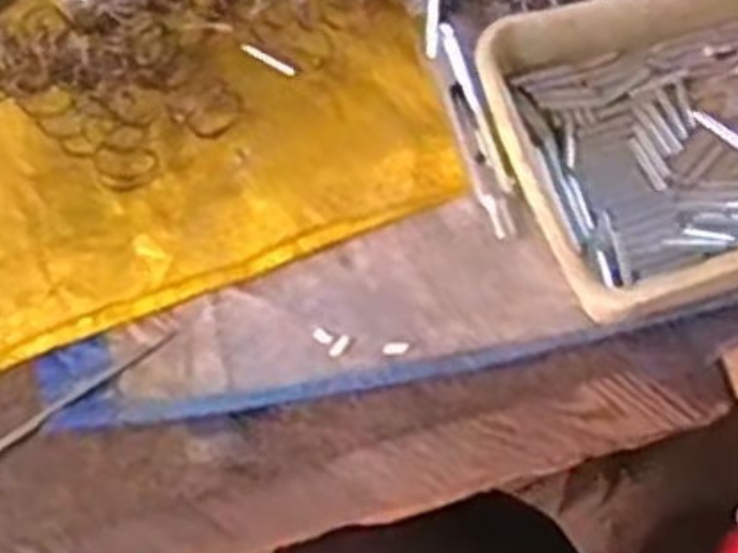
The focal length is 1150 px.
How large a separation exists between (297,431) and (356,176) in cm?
11.0

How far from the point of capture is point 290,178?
19.01 inches

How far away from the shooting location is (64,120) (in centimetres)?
49.2

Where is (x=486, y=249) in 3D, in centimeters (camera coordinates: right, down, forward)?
(4.8, -1.1, 46.5)

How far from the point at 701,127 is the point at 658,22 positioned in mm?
50

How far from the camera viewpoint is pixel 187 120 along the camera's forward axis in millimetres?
502

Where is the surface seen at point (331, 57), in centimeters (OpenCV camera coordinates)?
(-1.6, -9.8, 51.7)

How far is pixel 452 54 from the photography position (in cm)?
49.5

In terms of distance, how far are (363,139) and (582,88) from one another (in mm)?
97

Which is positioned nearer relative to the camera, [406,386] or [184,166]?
[406,386]

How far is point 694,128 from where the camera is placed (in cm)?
47.6

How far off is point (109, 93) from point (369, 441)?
184 mm

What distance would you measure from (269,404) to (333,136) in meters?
0.121

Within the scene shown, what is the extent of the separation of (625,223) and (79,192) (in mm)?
225

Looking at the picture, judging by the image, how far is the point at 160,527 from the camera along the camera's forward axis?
43.2 centimetres

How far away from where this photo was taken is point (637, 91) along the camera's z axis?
0.487 m

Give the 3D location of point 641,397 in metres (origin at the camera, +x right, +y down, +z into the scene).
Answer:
(0.104, 0.046, 0.435)

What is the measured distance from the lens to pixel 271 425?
0.442 metres

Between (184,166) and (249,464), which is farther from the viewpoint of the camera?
(184,166)

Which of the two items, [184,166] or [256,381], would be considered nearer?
[256,381]

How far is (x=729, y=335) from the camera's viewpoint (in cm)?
44.2
